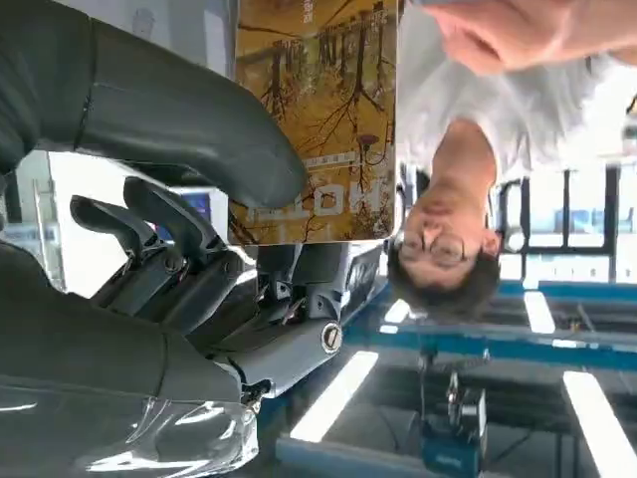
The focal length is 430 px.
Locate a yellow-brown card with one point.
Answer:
(317,111)

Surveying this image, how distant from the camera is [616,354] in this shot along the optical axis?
3.672m

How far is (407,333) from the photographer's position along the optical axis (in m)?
4.532

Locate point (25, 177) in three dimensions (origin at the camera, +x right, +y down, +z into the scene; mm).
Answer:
(-2084, -435, 2956)

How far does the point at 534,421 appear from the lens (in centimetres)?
325.3

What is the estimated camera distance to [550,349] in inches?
153.70

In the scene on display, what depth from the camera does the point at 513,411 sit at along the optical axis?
3.365m

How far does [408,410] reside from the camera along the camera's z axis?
349.7 centimetres

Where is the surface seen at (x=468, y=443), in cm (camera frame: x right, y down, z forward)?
(70.1, 96.3, 203.5)

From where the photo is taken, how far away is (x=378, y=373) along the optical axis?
384.4 cm

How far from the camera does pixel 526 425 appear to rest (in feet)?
10.715
